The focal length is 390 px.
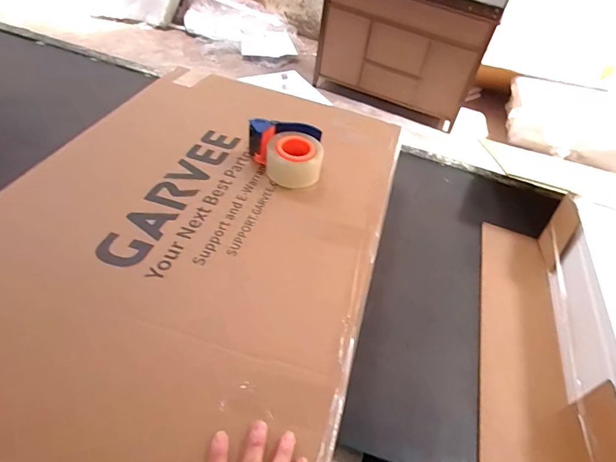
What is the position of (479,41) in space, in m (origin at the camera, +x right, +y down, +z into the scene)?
(0.996, -1.104, 2.191)

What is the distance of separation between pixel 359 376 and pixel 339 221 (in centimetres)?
28.3

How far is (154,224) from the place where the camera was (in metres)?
0.63

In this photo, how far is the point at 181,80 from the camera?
0.96 m

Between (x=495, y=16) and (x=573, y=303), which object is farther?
(x=495, y=16)

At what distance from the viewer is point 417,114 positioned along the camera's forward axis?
2.69 meters

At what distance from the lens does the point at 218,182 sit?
710 millimetres

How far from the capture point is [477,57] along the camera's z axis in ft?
7.47

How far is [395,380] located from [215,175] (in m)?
0.50

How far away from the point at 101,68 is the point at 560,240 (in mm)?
1385

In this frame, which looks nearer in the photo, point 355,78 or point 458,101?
point 458,101

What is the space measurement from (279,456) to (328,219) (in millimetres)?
370

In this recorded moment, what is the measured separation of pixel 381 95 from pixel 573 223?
2.13 meters

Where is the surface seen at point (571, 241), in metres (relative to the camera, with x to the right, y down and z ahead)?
(0.568, 0.021, 0.804)

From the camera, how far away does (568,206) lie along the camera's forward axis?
2.811ft

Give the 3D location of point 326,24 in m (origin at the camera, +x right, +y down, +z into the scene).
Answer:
(0.118, -1.294, 2.418)

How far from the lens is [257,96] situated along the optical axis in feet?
3.00

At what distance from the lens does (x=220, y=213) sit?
26.03 inches

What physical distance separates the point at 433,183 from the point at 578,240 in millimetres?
391

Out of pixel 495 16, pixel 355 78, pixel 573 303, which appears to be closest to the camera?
pixel 573 303

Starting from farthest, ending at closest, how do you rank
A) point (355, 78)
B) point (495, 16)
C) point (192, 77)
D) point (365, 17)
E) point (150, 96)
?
point (355, 78) > point (365, 17) > point (495, 16) > point (192, 77) > point (150, 96)

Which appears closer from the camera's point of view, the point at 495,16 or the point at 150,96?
the point at 150,96

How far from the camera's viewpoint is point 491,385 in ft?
2.21
